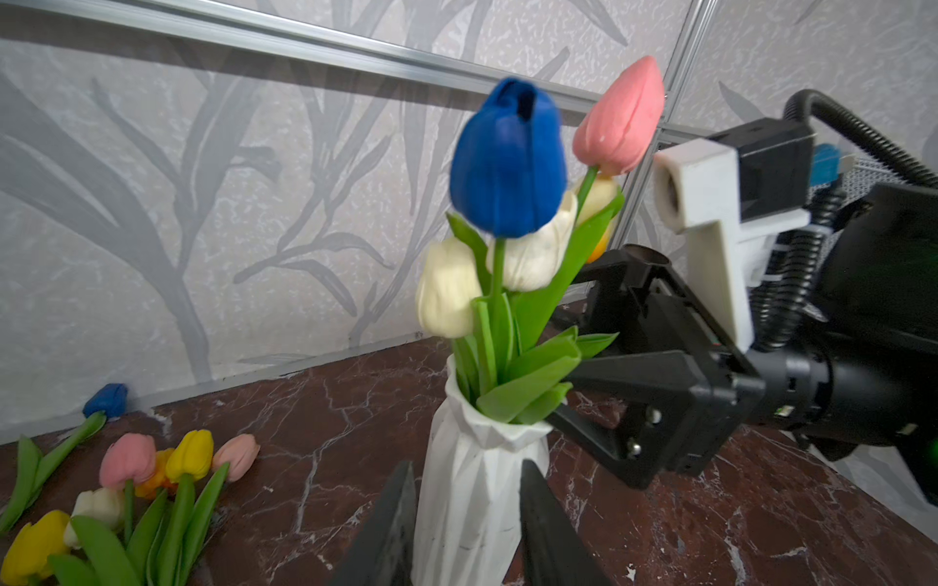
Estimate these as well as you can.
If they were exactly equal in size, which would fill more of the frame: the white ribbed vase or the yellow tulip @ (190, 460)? the white ribbed vase
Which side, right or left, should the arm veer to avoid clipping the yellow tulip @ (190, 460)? right
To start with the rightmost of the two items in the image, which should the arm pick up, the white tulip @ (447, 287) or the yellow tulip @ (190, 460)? the white tulip
